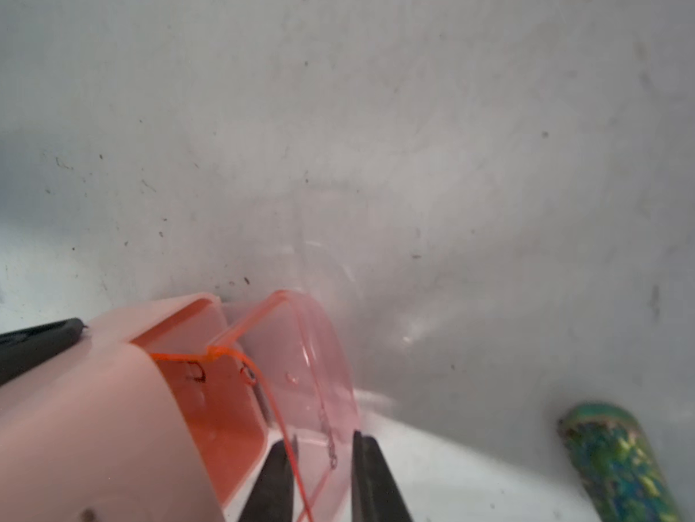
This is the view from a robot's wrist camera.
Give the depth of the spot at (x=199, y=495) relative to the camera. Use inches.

around 3.5 inches

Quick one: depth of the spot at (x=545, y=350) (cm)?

around 8.7 centimetres

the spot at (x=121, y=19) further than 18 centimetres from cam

no

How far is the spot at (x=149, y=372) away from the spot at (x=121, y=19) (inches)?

around 3.7 inches

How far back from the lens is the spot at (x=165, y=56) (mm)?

around 104 millimetres

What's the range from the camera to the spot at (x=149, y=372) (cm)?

around 8.5 centimetres

